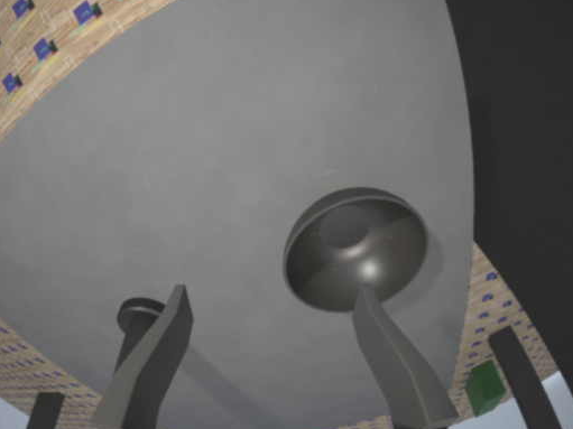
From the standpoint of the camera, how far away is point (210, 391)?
519mm

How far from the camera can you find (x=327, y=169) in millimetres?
287

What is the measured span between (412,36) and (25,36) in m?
1.06

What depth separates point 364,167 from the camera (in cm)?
28.9

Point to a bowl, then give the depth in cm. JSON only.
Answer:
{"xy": [353, 249], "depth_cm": 33.7}

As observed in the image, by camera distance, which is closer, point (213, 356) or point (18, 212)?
point (18, 212)

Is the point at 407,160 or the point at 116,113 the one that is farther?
the point at 407,160

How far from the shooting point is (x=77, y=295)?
0.35 meters

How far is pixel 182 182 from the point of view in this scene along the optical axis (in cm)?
28.0

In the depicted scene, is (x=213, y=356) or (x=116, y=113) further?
(x=213, y=356)

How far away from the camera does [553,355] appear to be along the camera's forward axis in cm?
57.9

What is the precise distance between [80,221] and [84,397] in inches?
102.77

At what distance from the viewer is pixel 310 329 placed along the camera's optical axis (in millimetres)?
420

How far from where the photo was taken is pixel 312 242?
325mm

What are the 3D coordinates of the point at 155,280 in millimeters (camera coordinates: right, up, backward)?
(-161, -80, -346)

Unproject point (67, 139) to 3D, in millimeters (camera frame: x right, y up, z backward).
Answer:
(-212, 78, -240)

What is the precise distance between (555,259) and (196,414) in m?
0.96

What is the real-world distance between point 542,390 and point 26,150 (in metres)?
2.39
